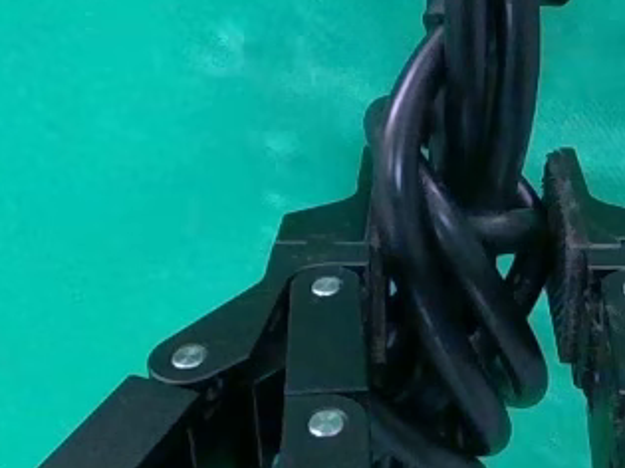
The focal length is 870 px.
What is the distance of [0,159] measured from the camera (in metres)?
0.240

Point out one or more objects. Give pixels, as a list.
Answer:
- power cord (471,84)

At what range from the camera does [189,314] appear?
23.9 cm

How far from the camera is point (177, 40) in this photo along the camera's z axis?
0.738 ft

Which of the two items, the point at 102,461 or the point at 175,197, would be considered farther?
the point at 175,197

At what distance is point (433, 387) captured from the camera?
148 millimetres

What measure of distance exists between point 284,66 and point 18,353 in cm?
10.9

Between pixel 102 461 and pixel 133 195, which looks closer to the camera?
pixel 102 461

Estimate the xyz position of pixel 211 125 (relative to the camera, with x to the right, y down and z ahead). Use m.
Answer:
(-0.025, -0.028, 0.228)

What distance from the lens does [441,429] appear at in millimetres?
151

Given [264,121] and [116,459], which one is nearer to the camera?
[116,459]

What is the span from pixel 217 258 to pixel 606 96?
0.359 ft

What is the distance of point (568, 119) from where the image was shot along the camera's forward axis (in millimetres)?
211

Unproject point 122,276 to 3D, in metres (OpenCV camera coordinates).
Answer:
(-0.050, 0.011, 0.240)

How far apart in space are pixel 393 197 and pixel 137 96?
0.114m

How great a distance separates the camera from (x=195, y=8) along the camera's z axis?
22.2cm

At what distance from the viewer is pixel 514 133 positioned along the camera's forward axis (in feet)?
0.462

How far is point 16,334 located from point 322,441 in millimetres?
172
